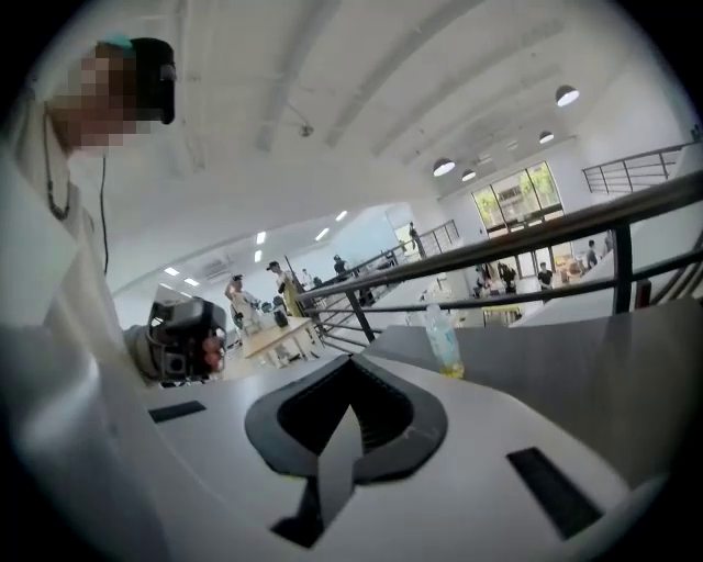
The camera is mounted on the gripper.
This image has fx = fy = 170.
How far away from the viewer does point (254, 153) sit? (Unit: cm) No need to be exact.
Looks like 220 cm.

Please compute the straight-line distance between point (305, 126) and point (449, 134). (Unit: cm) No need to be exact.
Close to 407 cm.

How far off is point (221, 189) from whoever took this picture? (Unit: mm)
1949 mm from the camera.

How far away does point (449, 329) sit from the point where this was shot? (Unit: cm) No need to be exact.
Maybe 33 cm.

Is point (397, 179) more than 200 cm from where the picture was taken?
Yes.

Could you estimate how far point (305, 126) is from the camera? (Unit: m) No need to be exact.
1.57 m from the camera.

